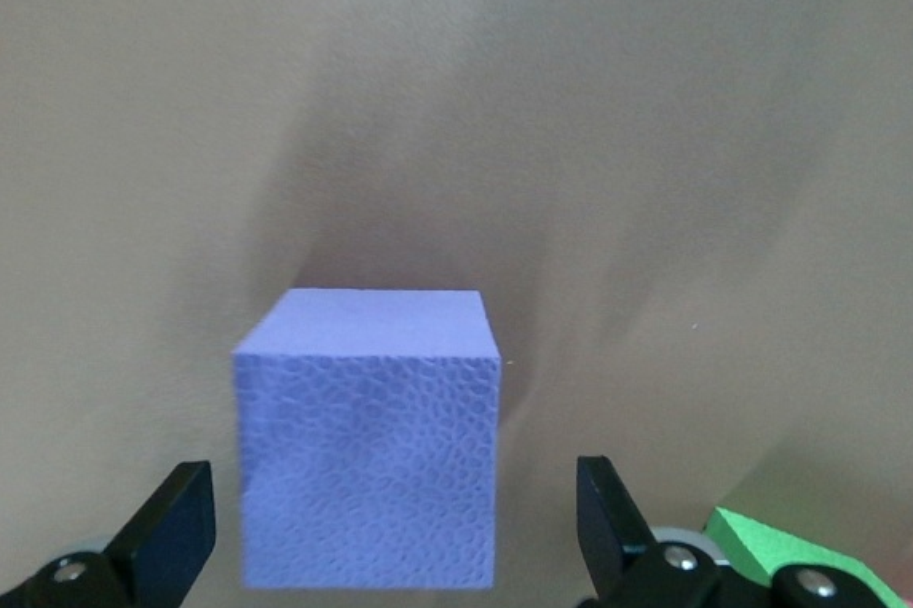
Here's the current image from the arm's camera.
- A scanner reads this picture one horizontal line at a time, beginning with the top line. Which of the green block seen at (x=757, y=549) or the purple block seen at (x=371, y=386) does it reach first?
= the purple block
- Starting a slow upward pan at the bottom of the picture, which would a viewer see before the other: the green block seen at (x=757, y=549) or the purple block seen at (x=371, y=386)?
= the green block
- Which half of the picture would contain the green block seen at (x=757, y=549), left or right, after a flip that keeps the top and bottom edges where they are?
= left
- Which side of the purple block seen at (x=371, y=386) is the green block seen at (x=757, y=549) on, left or right?
= right
